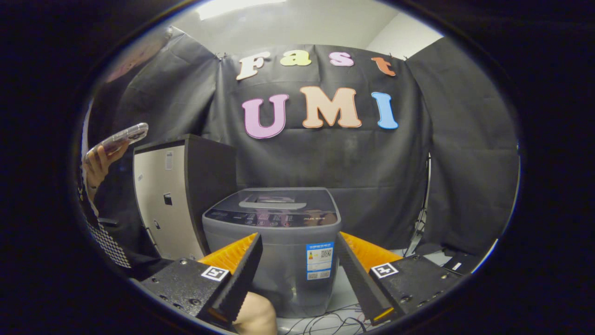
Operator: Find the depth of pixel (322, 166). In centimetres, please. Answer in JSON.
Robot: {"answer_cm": 78.4}
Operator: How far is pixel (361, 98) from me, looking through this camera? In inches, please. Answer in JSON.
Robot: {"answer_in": 29.2}
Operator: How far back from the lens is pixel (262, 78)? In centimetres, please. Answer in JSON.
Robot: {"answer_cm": 77.3}
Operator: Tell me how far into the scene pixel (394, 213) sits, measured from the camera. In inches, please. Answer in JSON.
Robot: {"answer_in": 30.6}
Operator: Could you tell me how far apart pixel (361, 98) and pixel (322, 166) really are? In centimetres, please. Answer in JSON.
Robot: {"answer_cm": 52.1}
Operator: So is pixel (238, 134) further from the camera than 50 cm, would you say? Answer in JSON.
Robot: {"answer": true}
